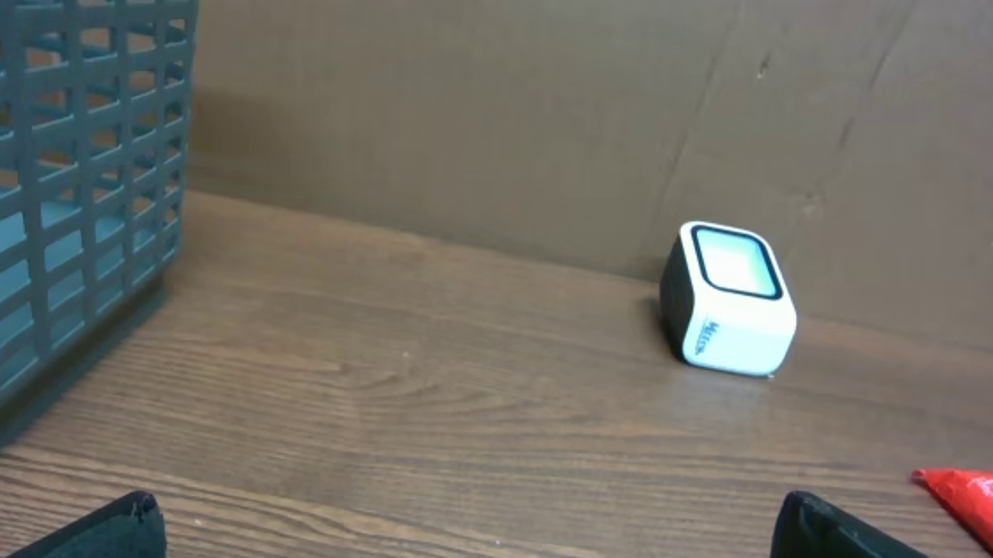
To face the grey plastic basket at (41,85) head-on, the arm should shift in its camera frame up.
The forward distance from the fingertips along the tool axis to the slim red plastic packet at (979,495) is 8.2 inches.
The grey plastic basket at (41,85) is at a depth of 9.1 inches.
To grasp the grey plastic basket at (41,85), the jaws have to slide left.
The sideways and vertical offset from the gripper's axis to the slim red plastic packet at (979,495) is 13.1 inches to the right and 7.5 inches down.
